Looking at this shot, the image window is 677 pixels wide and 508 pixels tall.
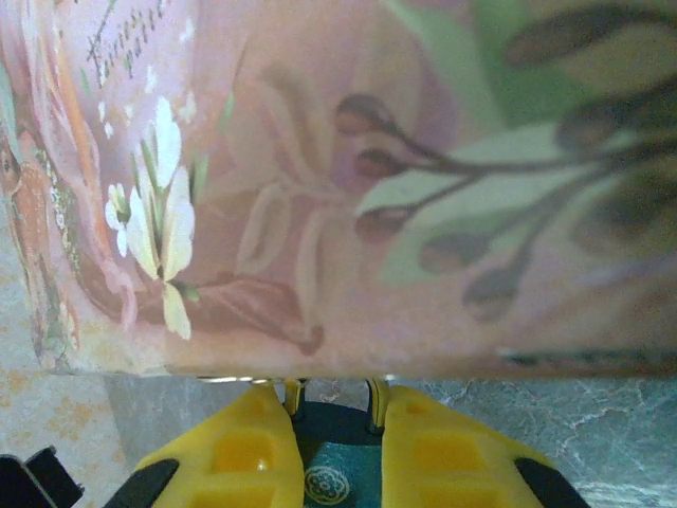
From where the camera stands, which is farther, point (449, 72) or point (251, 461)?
point (251, 461)

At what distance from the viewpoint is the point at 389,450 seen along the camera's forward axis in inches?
2.44

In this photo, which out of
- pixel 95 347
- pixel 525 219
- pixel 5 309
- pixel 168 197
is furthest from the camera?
pixel 5 309

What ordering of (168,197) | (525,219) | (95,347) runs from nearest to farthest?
(525,219) → (168,197) → (95,347)

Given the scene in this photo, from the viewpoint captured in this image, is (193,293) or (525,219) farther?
(193,293)

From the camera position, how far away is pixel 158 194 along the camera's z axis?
0.062 m

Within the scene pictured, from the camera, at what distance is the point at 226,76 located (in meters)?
0.050

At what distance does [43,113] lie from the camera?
9.1cm

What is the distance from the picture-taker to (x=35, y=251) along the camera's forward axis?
0.373ft

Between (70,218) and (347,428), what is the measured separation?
0.074m

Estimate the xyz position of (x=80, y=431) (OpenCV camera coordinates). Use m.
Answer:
(-0.358, 0.247, 0.560)

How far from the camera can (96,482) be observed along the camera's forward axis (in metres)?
0.549

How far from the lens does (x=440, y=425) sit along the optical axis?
0.223ft

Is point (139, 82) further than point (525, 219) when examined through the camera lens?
Yes

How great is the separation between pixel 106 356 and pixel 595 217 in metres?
0.091

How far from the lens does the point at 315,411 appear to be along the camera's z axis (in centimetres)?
8.2

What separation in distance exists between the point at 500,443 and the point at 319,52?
6.1 cm

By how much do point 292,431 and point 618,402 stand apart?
82 mm

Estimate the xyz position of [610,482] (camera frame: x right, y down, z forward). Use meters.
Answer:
(0.068, 0.058, 0.103)

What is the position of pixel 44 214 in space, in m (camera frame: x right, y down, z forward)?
(-0.074, -0.009, 0.102)

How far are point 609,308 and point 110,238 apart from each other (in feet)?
0.256

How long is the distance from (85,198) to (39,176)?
0.031 meters

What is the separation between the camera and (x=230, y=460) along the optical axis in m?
0.066
